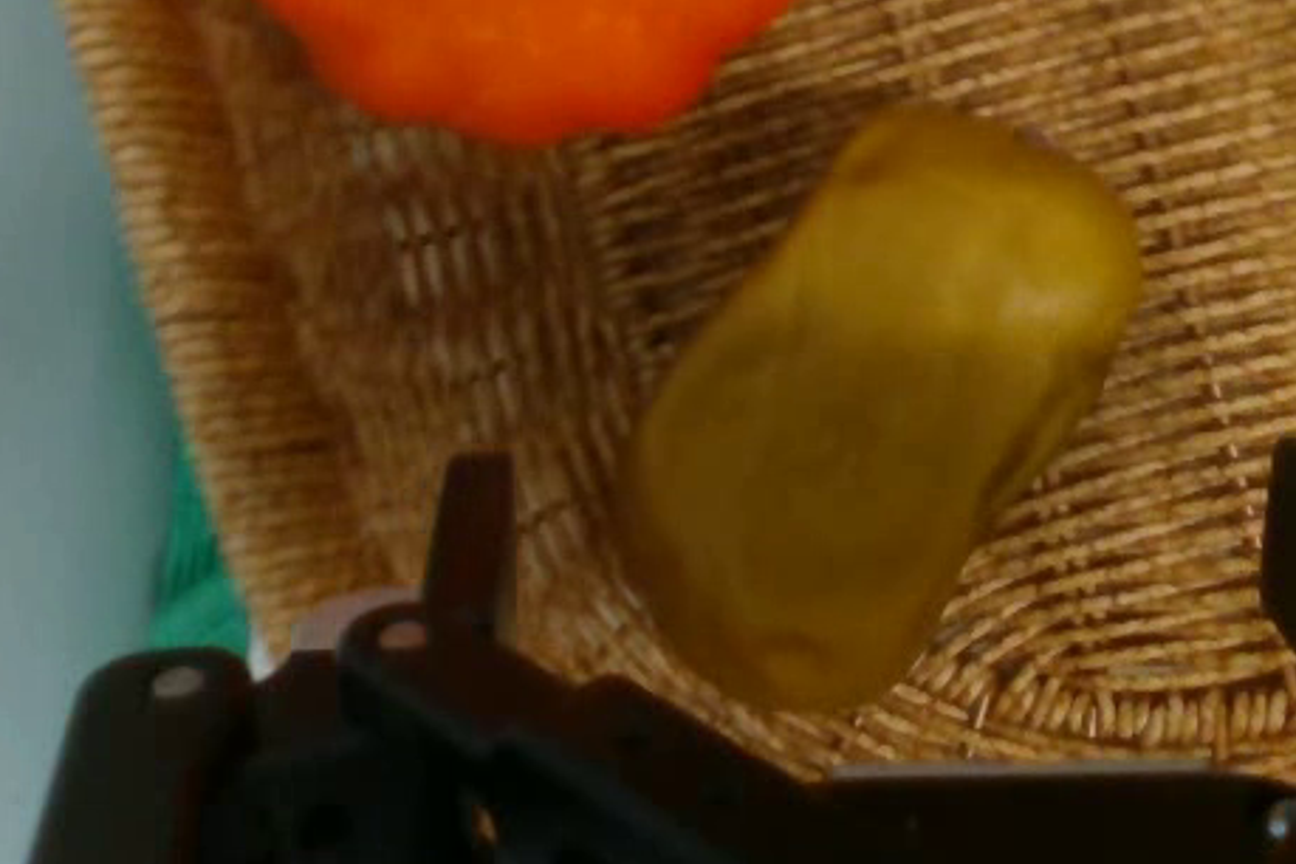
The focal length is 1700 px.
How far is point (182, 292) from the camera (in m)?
0.23
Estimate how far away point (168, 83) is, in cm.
23.6
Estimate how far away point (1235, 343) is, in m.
0.27
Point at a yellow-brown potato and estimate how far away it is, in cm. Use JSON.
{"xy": [876, 399], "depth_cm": 23.4}
